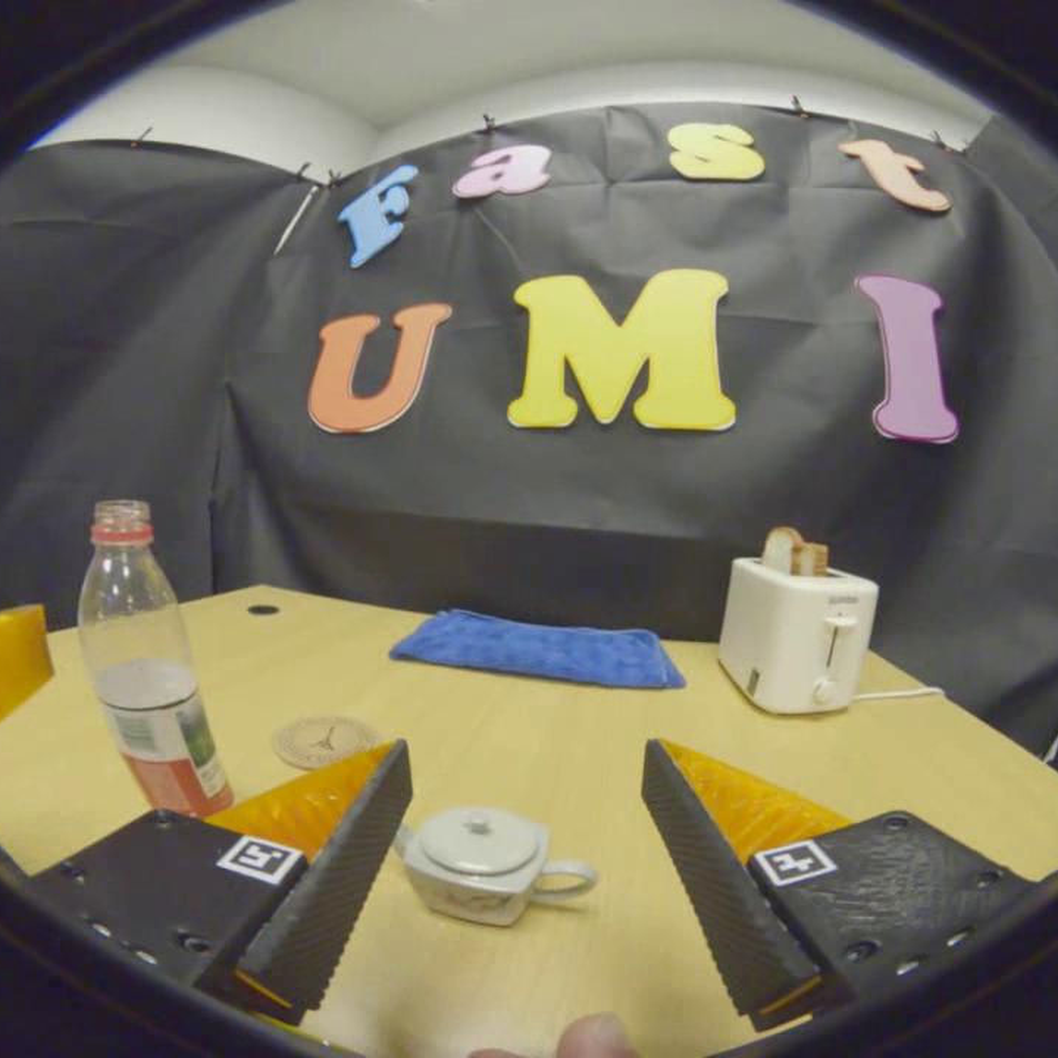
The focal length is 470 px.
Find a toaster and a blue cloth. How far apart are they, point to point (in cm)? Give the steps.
Toaster: pixel (795, 634), depth ~ 41.3 cm
Blue cloth: pixel (538, 651), depth ~ 58.7 cm
Difference across the image ~ 26.5 cm
Depth difference = 58.7 - 41.3 = 17.4 cm
Straight-line distance = sqrt(difference across the image**2 + depth difference**2) = sqrt(26.5**2 + 17.4**2) = 31.7 cm
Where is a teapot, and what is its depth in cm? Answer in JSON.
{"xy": [482, 864], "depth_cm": 15.8}
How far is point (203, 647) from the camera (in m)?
0.50
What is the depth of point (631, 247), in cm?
65.5
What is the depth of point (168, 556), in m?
0.83
